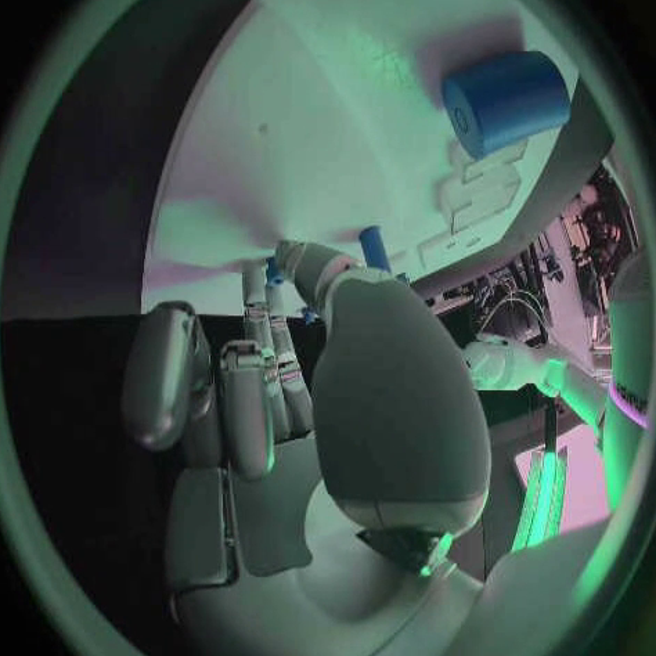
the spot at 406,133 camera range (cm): 7.2
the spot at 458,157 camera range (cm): 8.6
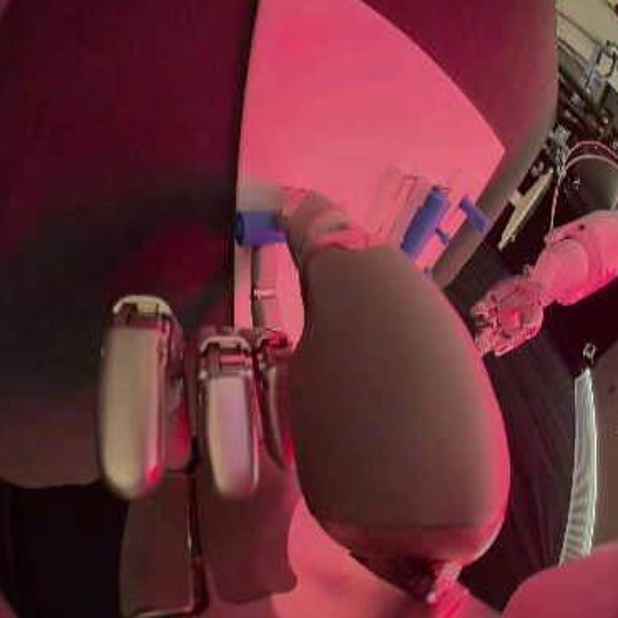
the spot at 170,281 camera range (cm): 10.9
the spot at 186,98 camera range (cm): 6.2
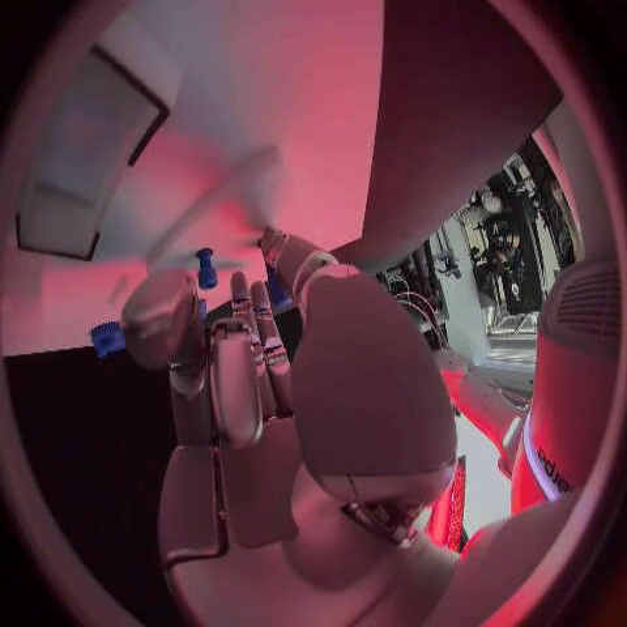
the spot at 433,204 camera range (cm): 19.0
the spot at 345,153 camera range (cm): 8.5
